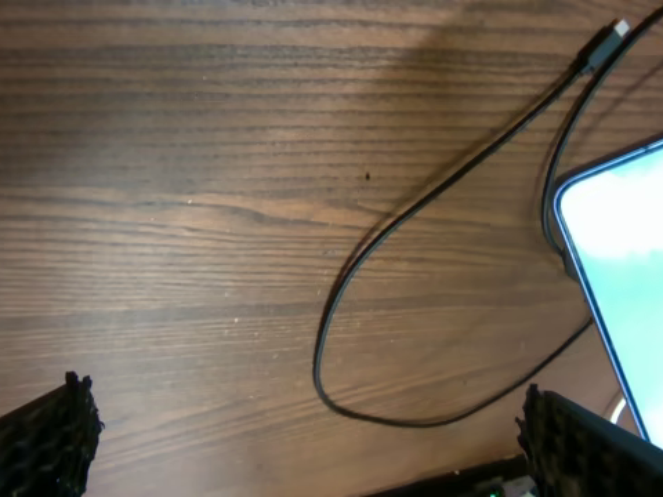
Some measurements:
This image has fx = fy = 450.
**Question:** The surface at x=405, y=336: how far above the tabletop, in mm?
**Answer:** 0

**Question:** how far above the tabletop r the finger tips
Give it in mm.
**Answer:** 143

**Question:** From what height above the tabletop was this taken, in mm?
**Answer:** 195

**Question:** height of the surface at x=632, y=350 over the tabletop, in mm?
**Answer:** 136

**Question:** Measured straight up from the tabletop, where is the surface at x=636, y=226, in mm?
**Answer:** 121

